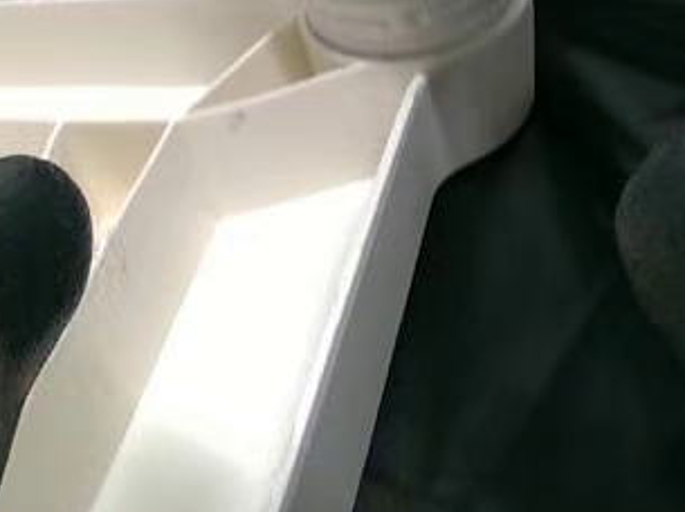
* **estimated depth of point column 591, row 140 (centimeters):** 21.9
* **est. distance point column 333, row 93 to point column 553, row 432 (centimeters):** 8.4
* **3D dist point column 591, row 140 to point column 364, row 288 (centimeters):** 8.4
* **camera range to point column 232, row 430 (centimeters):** 18.1
